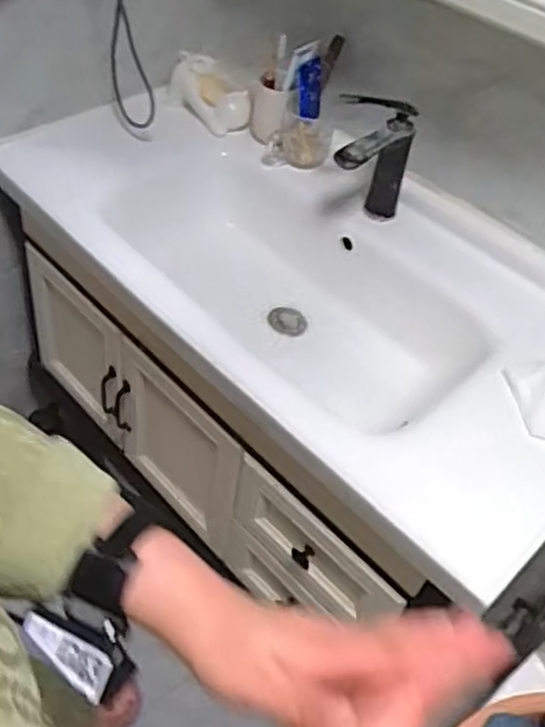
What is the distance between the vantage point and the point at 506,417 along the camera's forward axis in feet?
2.760

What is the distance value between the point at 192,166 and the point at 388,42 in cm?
36.5

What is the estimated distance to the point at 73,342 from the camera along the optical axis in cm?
119.2

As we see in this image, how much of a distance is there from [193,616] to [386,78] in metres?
0.936

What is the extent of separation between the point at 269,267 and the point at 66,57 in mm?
459

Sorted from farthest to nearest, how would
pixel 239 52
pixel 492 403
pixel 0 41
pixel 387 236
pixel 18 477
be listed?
pixel 239 52
pixel 387 236
pixel 0 41
pixel 492 403
pixel 18 477

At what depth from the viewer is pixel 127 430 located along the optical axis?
1.175 meters

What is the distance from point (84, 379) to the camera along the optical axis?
4.049ft

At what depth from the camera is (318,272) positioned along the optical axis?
3.785 ft

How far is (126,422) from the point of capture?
1.165m

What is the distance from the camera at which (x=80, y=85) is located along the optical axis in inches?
43.51

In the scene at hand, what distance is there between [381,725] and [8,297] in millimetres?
1078

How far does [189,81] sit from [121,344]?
475 mm

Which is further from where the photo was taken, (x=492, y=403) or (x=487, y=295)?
(x=487, y=295)

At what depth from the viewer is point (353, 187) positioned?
113.1cm

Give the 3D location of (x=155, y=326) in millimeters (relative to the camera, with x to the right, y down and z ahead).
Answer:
(-152, -48, 911)

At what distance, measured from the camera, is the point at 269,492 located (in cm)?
92.0

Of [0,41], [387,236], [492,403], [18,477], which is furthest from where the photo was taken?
[387,236]

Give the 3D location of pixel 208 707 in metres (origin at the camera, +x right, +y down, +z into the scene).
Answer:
(-0.123, 0.650, 1.366)

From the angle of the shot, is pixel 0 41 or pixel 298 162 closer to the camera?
pixel 0 41

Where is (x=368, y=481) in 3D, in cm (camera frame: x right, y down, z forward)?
(11.5, 14.1, 87.3)

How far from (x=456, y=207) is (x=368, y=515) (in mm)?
512
